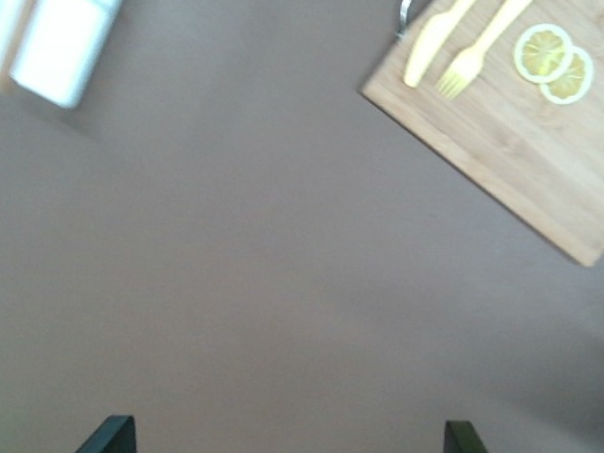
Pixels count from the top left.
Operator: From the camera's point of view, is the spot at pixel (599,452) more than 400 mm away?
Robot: Yes
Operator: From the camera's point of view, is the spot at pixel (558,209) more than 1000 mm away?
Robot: No
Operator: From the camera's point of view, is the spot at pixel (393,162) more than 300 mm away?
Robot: Yes
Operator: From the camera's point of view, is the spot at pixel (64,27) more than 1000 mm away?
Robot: No
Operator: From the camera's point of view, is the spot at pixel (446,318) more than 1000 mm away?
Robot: No
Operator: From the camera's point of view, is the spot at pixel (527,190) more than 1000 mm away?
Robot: No
